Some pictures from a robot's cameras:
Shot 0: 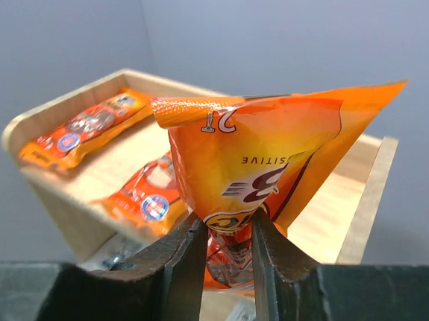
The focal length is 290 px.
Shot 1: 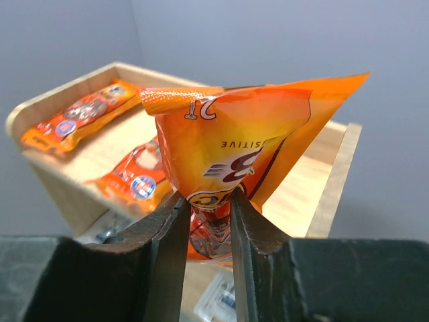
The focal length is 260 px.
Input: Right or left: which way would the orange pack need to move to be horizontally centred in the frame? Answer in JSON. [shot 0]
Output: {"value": "right"}
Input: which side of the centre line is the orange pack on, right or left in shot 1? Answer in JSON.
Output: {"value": "left"}
